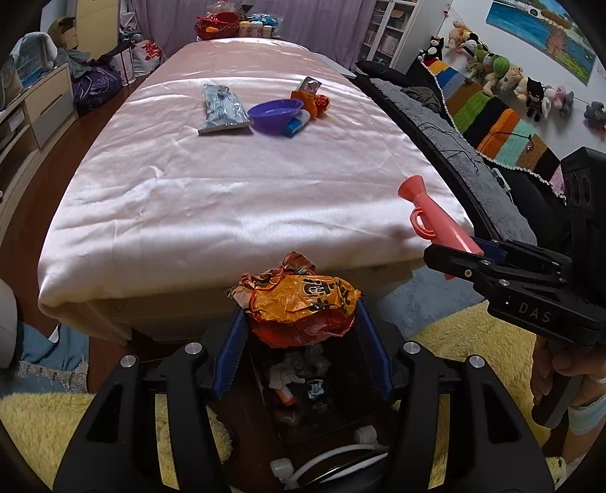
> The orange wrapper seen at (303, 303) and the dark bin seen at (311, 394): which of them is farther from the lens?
dark bin
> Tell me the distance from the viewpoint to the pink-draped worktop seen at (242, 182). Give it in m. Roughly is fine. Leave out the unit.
0.22
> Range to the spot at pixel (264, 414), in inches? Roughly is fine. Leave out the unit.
16
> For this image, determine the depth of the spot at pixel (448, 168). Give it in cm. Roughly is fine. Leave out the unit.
86
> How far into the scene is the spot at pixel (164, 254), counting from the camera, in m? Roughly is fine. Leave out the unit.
0.16
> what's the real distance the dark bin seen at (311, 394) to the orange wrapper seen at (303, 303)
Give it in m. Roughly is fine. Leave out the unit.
0.44
